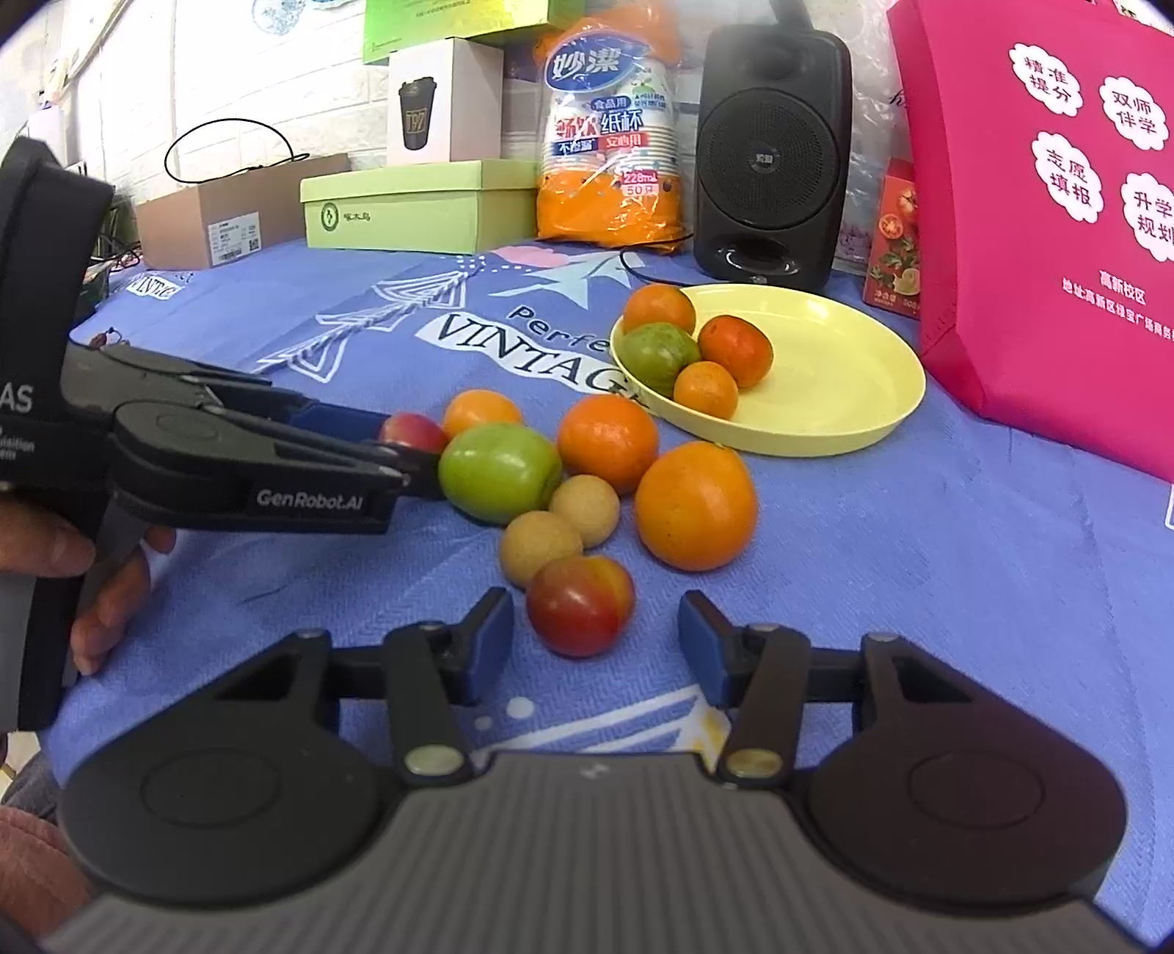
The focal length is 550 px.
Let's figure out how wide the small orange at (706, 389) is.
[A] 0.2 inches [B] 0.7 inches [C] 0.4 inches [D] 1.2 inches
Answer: [D]
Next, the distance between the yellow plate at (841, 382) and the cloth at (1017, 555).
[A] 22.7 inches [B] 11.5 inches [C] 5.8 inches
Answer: [C]
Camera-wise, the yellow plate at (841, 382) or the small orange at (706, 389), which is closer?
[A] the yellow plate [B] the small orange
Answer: [B]
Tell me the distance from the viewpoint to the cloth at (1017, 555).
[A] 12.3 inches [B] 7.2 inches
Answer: [B]
